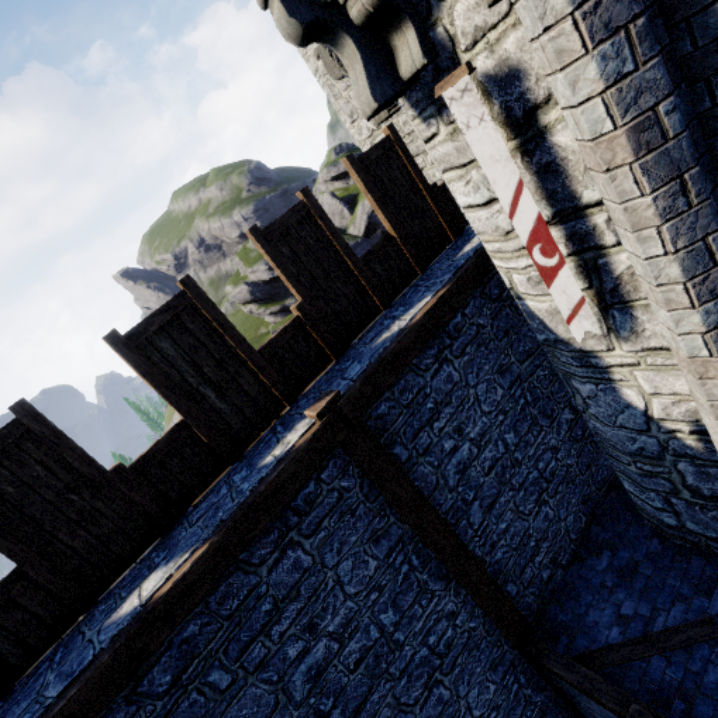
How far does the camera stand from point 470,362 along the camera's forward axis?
6310 millimetres

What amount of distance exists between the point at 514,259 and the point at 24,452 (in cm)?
545

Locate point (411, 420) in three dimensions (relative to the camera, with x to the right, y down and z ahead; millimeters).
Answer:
(680, 787, 5763)

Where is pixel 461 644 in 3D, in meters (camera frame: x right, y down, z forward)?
(1.40, 3.90, 6.10)

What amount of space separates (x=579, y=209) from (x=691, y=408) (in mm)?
2536

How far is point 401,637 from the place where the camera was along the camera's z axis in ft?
18.4

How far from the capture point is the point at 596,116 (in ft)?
9.52

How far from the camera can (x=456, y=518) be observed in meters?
6.11

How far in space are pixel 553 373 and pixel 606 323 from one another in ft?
8.78

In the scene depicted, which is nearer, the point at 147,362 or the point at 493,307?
the point at 147,362

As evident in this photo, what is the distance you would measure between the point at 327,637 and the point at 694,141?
5.67 meters

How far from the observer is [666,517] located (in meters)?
6.28

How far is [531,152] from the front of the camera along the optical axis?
3.98 metres

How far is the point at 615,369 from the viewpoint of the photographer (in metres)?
5.04

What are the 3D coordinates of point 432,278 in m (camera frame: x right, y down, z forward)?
(1.08, -1.18, 6.57)

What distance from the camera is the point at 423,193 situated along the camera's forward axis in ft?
23.6

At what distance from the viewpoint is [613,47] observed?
8.73 feet

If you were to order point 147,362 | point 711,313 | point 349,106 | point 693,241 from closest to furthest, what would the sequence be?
point 693,241
point 711,313
point 147,362
point 349,106

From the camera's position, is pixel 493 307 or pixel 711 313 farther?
pixel 493 307

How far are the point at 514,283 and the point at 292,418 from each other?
3145mm

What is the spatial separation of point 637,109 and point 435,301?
10.7 feet

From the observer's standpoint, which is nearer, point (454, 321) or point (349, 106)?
point (454, 321)

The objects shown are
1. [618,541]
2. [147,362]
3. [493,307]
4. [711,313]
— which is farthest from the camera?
[618,541]
